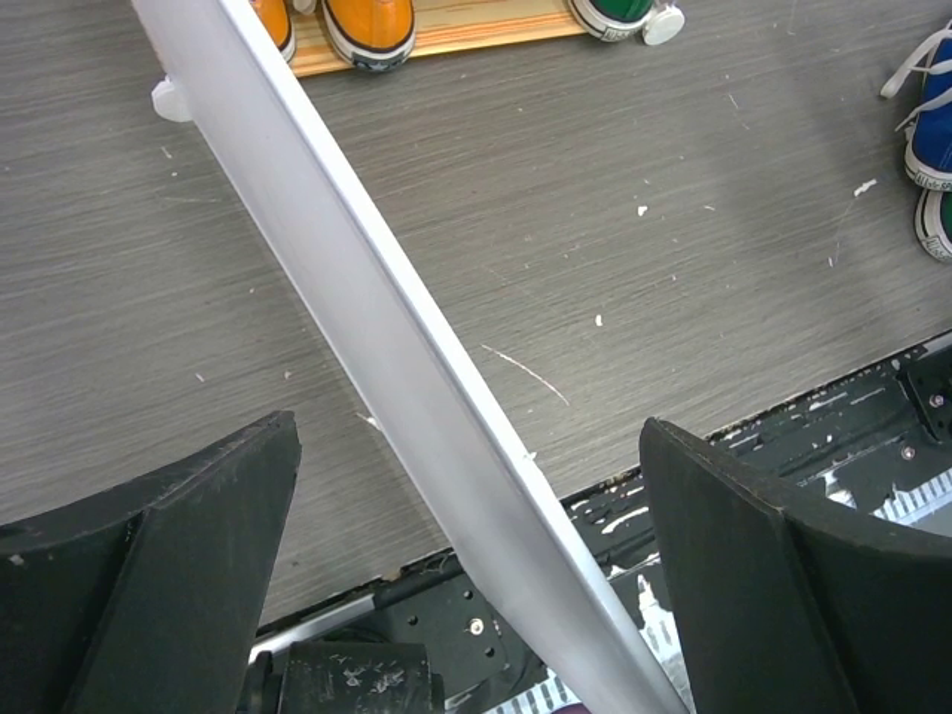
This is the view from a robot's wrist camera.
> How far ahead of the fingertips is the orange shoe at (372, 30), measured along the gripper's pointing direction? Report lengths in inches. Round it.
Roughly 14 in.
> Is 24 in more than the distance from the fingertips to the shelf board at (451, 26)? True or false?
True.
> The orange shoe at (372, 30) on the left side of the tool? True or false?
True.
